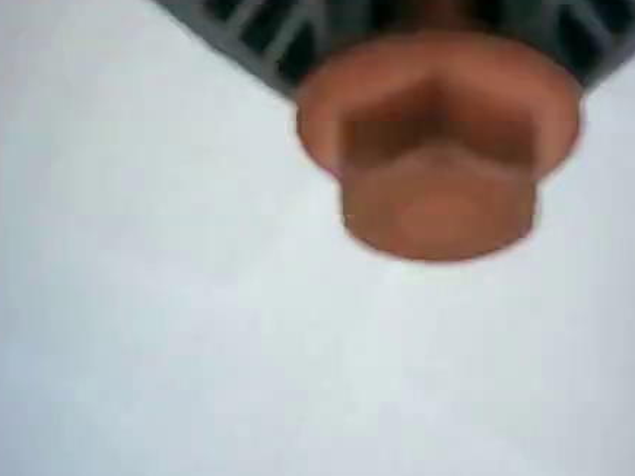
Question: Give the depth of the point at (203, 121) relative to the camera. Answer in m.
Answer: 0.208m

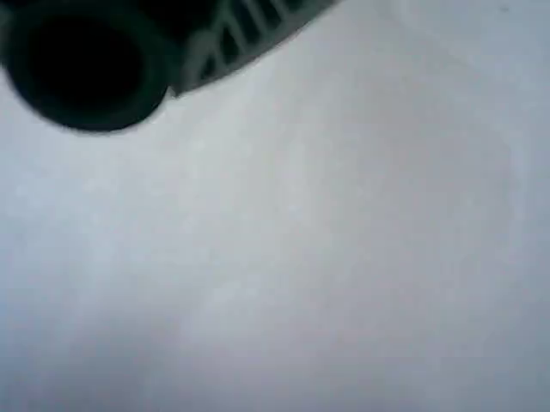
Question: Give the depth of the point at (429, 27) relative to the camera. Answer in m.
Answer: 0.150m

